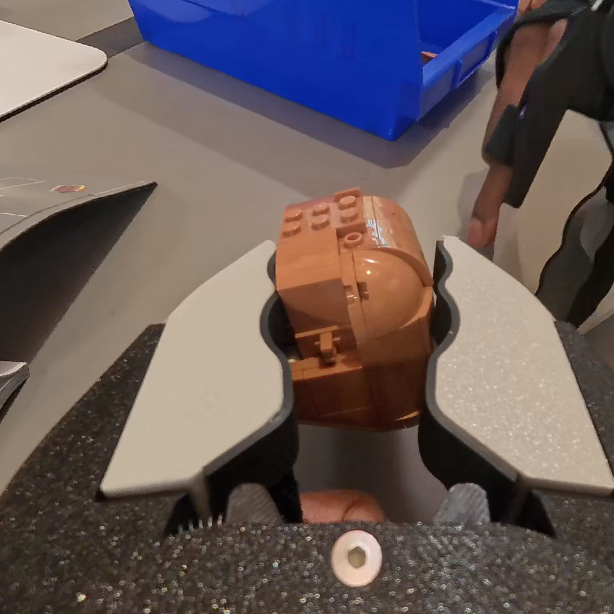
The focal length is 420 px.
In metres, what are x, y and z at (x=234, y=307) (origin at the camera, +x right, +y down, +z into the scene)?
(-0.016, -0.001, 0.100)

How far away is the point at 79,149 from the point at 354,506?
27.5 centimetres

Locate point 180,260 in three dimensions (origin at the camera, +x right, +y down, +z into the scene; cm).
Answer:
(-6.5, -2.6, 23.1)

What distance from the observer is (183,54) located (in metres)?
0.368

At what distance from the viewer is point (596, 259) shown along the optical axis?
0.583 feet

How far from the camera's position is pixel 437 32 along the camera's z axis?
38.6 centimetres

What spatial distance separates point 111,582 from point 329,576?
0.082 feet

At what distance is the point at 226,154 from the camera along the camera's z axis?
28.7 cm

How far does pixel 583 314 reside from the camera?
180 mm

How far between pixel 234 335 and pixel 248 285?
1.8 cm

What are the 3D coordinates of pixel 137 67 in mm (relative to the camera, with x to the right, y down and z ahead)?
(-140, -204, 359)

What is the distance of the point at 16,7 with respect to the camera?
42.7 centimetres

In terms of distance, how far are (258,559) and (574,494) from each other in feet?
0.147

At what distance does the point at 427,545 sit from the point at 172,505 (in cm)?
3.6

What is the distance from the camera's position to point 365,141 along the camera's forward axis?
0.977ft

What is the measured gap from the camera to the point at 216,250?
23.5cm

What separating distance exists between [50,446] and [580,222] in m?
0.285

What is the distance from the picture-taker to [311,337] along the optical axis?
10.7 centimetres
